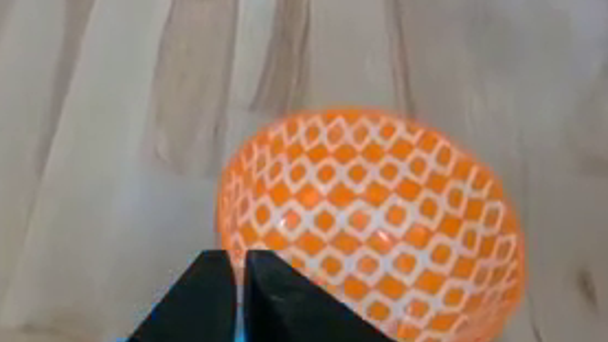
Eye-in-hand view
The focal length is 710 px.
Measure the straight-line distance from the spot at pixel (x=5, y=49) to the spot at pixel (x=578, y=191). Give it in mm.

311 millimetres.

Guess how far the spot at pixel (x=5, y=49) is from the lens. Give it in mm.

380 millimetres.

Which one is more distant from the lens: the spot at pixel (x=455, y=209) or the spot at pixel (x=1, y=84)?

The spot at pixel (x=1, y=84).

Can you estimate how far the spot at pixel (x=145, y=292) is from the spot at pixel (x=481, y=156), in mm?

190 millimetres.

Does the camera see the spot at pixel (x=580, y=126) at a greater distance than the spot at pixel (x=145, y=292)? True or false?

True.

What is the depth value of the spot at pixel (x=578, y=191), in mm?

385 millimetres.

